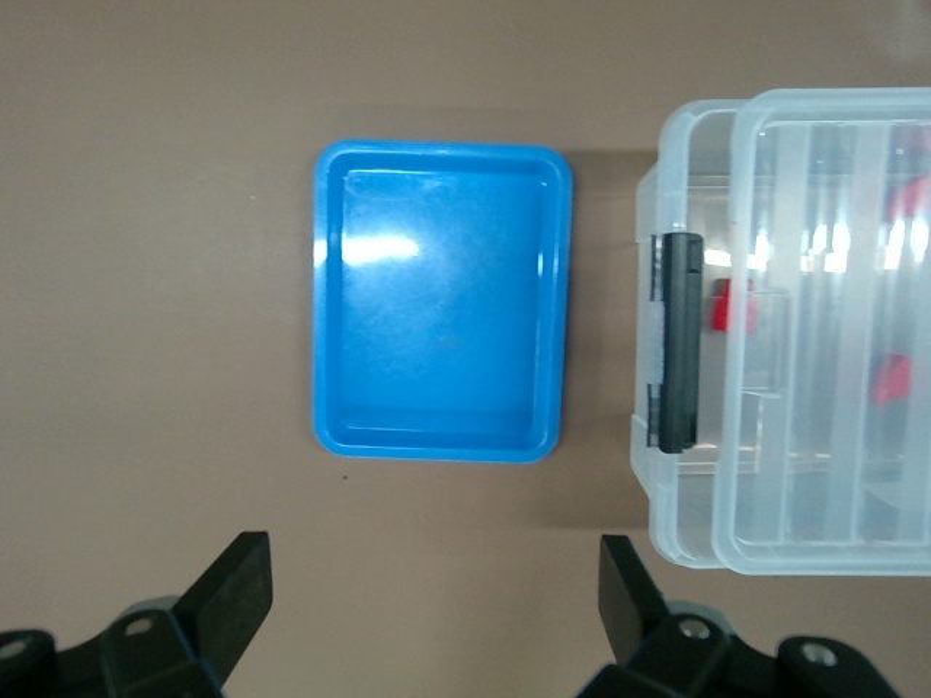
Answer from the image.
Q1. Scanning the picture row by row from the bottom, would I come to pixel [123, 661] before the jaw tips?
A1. yes

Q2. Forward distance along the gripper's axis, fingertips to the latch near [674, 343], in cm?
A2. 29.1 cm

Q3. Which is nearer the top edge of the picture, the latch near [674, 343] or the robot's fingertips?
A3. the latch near [674, 343]

